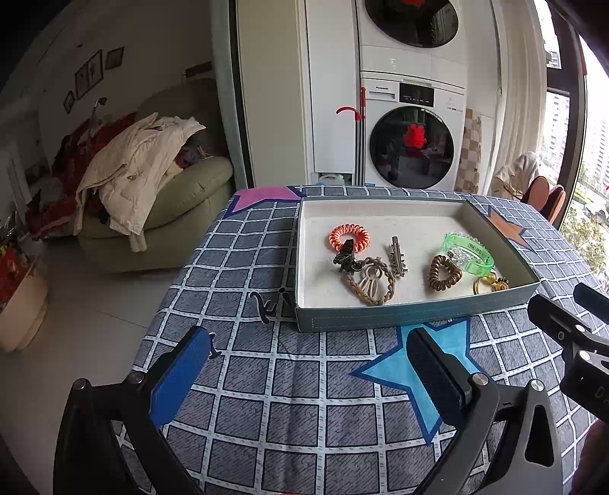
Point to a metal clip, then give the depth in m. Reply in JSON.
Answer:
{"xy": [398, 256], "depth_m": 0.264}

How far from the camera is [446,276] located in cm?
24.1

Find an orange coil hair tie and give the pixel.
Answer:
(349, 237)

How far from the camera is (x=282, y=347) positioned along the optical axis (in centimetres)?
19.5

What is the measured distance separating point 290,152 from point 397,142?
23.24 inches

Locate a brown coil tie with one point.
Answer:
[443, 272]

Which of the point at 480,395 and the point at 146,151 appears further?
the point at 146,151

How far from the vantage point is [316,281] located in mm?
256

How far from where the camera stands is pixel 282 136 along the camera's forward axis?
913mm

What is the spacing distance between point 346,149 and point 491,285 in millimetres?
1172

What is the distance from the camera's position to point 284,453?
12.3 centimetres

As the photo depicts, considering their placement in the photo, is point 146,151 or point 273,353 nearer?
point 273,353

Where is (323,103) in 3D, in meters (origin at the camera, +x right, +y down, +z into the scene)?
(0.089, -0.833, 1.045)

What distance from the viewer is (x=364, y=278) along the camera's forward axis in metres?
0.246

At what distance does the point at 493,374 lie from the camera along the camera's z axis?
145 millimetres

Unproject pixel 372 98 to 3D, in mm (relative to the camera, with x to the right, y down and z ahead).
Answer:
(331, -827, 956)

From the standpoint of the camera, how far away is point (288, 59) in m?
0.685

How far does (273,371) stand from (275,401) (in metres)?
0.027

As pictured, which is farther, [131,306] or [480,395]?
[131,306]

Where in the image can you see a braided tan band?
[369, 282]

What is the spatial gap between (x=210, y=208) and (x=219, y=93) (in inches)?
21.61

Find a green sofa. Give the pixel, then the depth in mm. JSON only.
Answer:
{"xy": [164, 213], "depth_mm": 790}

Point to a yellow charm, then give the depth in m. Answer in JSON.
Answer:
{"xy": [491, 284], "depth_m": 0.225}
